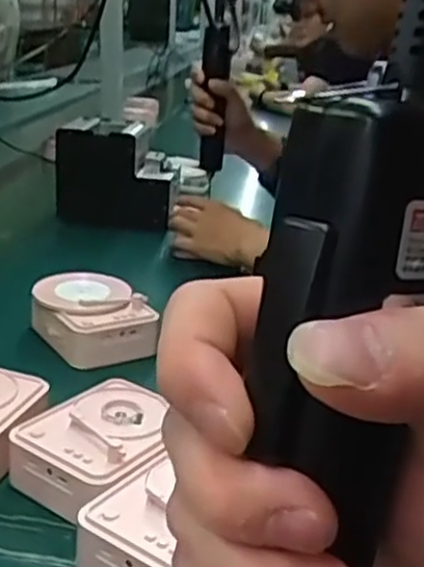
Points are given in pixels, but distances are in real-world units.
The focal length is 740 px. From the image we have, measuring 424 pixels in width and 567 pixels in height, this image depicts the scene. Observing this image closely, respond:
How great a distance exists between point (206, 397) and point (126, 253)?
106.4 centimetres

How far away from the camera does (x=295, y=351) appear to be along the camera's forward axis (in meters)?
0.14

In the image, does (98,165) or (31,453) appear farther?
(98,165)

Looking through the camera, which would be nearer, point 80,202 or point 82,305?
point 82,305

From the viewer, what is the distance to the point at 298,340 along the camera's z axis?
0.477 feet

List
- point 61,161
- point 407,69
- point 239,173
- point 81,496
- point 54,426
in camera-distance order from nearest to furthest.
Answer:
point 407,69 → point 81,496 → point 54,426 → point 61,161 → point 239,173

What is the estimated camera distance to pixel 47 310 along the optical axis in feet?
2.43

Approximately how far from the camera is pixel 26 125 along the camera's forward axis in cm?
214.0

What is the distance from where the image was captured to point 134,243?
1.20 meters

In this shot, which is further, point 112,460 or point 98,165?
point 98,165

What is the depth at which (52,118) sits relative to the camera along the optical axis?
2.16 metres

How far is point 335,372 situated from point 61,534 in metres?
0.40

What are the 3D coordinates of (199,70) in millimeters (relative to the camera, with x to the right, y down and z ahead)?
(-18, -282, 1007)

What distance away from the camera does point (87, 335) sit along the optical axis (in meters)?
0.71

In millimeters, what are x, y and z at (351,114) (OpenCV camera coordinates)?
(28, -34, 154)

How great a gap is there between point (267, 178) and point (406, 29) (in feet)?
2.99

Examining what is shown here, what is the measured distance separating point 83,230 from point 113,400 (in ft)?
2.15

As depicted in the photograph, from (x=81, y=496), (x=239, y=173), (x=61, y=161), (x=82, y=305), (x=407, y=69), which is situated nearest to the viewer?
(x=407, y=69)

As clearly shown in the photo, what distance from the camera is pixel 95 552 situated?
43.8cm

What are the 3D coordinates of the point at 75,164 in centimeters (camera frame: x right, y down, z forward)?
(-20.7, -17.8, 112.6)

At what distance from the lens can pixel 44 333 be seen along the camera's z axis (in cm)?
76.2

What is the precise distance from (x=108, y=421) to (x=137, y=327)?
7.76 inches

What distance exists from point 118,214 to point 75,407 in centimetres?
64.6
